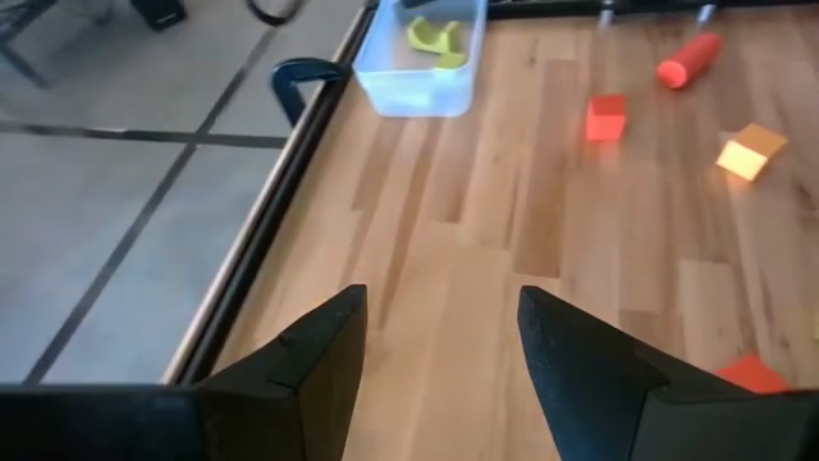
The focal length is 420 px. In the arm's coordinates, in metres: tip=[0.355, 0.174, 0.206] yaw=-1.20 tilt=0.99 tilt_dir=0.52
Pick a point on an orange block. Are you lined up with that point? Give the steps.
Orange block: pixel (758, 142)
Going straight down, the gripper lands at: (496, 444)
Offset right in the image: about 0.239 m
Offset up in the image: about 0.211 m
Image right, in the arm's axes = (cos(yaw), sin(yaw)) = (cos(-1.20), sin(-1.20)) = (0.362, -0.932)
Image up, in the arm's axes = (-sin(yaw), cos(yaw)) = (0.932, 0.362)
Move = offset right * image right + offset up * image up = 0.239 * (0.362, -0.932) + 0.211 * (0.932, 0.362) = (0.283, -0.146) m
Target = tip + move = (0.355, 0.174) + (0.283, -0.146) = (0.638, 0.028) m
Distance to move = sqrt(0.283^2 + (-0.146)^2) = 0.318 m
Lined up (within 0.02 m)? 0.318 >= 0.02, so no
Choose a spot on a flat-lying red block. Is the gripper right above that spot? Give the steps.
Flat-lying red block: pixel (607, 106)
Going straight down, the gripper lands at: (496, 444)
Offset right in the image: about 0.138 m
Offset up in the image: about 0.280 m
Image right, in the arm's axes = (cos(yaw), sin(yaw)) = (cos(-1.20), sin(-1.20)) = (0.362, -0.932)
Image up, in the arm's axes = (-sin(yaw), cos(yaw)) = (0.932, 0.362)
Move = offset right * image right + offset up * image up = 0.138 * (0.362, -0.932) + 0.280 * (0.932, 0.362) = (0.311, -0.027) m
Target = tip + move = (0.355, 0.174) + (0.311, -0.027) = (0.666, 0.147) m
Distance to move = sqrt(0.311^2 + (-0.027)^2) = 0.312 m
Lined up (within 0.02 m)? 0.312 >= 0.02, so no
